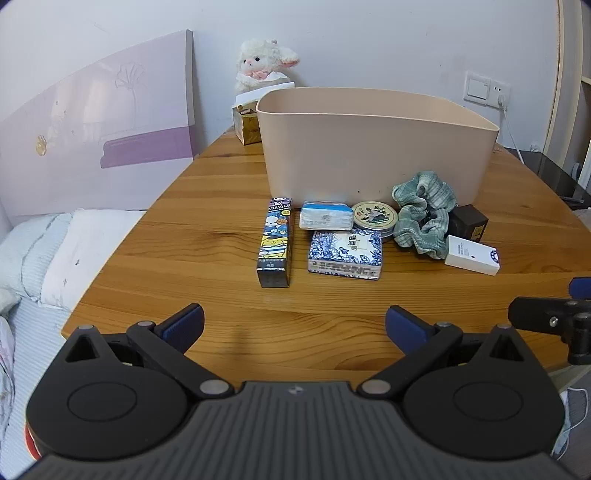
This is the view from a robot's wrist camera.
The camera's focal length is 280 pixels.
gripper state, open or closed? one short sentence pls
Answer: The gripper is open, with a wide gap between its fingers.
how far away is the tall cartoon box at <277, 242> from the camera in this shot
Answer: 0.244 m
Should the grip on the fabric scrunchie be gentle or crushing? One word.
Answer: Gentle
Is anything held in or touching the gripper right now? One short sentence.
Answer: No, the gripper is empty and not touching any of the objects.
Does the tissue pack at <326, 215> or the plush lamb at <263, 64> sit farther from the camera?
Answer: the plush lamb
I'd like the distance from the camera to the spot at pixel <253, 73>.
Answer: 0.573 m
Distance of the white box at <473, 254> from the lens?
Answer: 0.234 m
